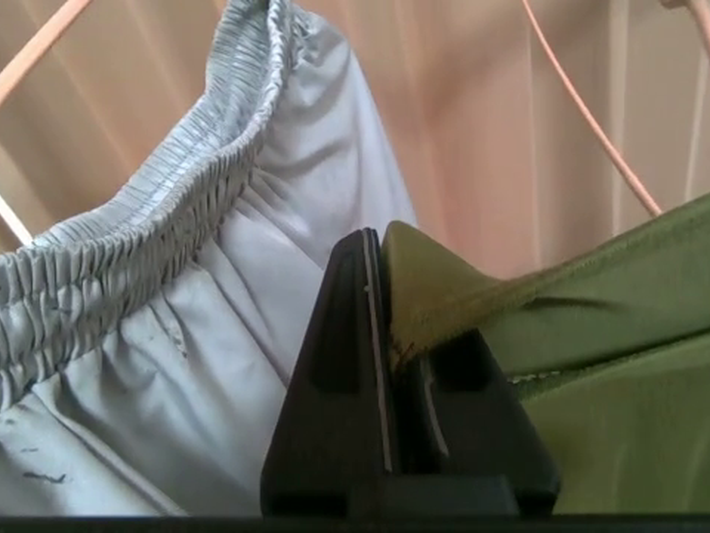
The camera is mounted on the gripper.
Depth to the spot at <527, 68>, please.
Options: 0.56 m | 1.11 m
0.56 m
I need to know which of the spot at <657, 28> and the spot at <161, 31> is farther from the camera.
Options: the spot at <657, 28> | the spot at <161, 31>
the spot at <657, 28>
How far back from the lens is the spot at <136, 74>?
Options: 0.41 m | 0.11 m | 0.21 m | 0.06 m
0.41 m
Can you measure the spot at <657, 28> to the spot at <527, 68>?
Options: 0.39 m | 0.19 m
0.19 m
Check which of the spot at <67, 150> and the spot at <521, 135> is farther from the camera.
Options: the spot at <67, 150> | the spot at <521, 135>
the spot at <521, 135>
